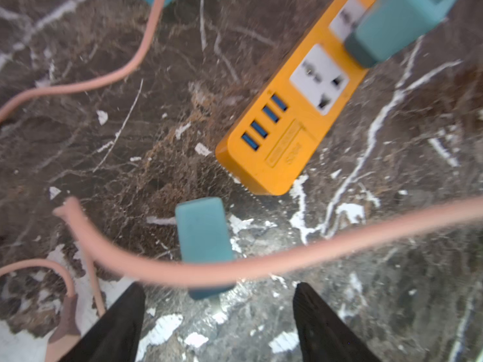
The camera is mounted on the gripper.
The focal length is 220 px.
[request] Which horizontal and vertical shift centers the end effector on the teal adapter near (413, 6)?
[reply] right: 3.9 in; up: 4.2 in
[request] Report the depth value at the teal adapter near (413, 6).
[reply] around 4.4 in
